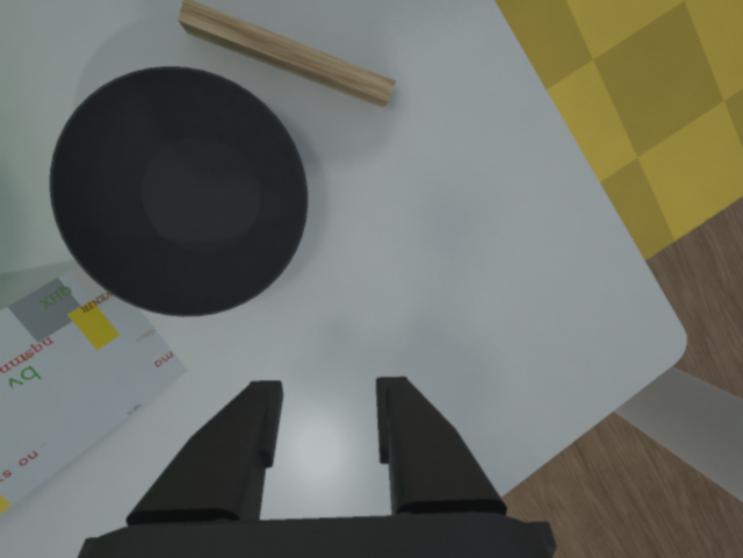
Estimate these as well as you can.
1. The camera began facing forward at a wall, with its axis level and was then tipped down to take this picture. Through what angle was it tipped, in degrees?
76
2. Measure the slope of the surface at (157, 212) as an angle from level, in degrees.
0
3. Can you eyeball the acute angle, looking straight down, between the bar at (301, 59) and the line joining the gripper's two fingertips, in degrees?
20
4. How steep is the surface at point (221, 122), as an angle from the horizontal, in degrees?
46
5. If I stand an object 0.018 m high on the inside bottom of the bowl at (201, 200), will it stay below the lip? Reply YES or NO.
YES.
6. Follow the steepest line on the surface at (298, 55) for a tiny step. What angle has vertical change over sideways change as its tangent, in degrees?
0
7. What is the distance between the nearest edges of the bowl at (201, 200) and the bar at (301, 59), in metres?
0.022
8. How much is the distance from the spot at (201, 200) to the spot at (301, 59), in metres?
0.078
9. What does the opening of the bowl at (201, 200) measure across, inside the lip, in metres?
0.095
